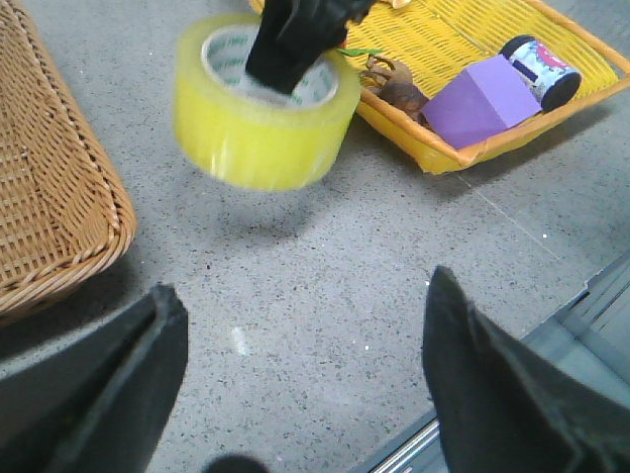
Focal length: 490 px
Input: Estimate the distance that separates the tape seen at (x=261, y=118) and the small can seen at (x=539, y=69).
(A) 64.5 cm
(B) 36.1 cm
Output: (B)
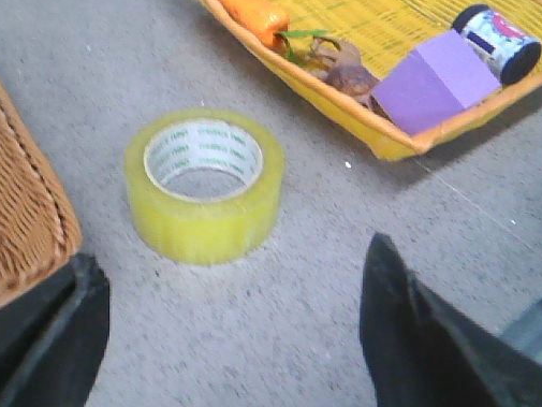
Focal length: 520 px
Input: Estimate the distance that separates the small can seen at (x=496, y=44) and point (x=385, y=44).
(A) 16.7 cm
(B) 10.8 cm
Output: (B)
